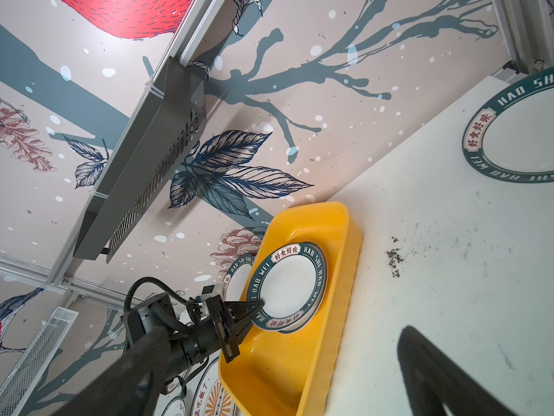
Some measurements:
Tell me which of the yellow plastic bin seen at (326, 346) and the green-rimmed plate seen at (294, 284) is more distant from the lens.
green-rimmed plate
Is point (364, 395) nearer the camera than point (529, 277), or is it the reverse?
point (529, 277)
Along the viewing direction, how far away is point (248, 124), in centimeters? Digits only.
48.5
Could you estimate how far point (424, 380) is from the camera, in centimeters? Digits only.
7.7
